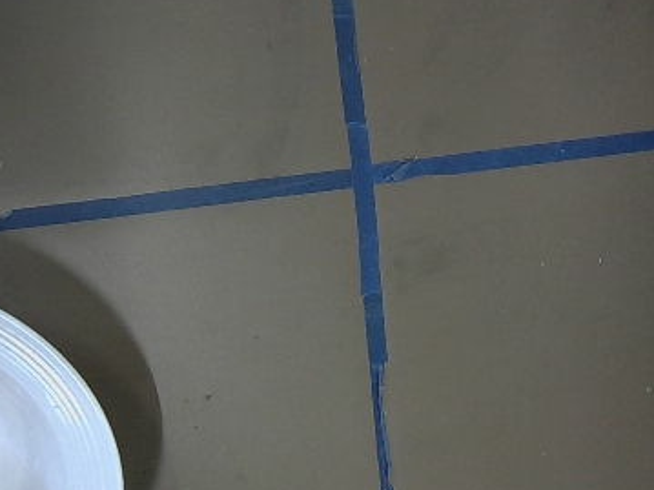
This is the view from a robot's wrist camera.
Would you say the surface at (257, 398) lies more than 40 in from where the camera is?
a) No b) Yes
a) No
Tell me if the surface at (587, 370) is beyond 8 in from the camera.
a) No b) Yes
b) Yes
How far does the camera sit from the surface at (609, 312)?
a) 10 in b) 5 in c) 18 in d) 3 in
c) 18 in
Estimate how far from the lens the surface at (296, 359) is.
a) 32 in b) 18 in
b) 18 in
The surface at (454, 387) — depth?
a) 31 in b) 18 in
b) 18 in
Estimate the real-world distance between the surface at (454, 387) and the surface at (618, 148).
a) 31 in b) 18 in c) 10 in d) 6 in
d) 6 in
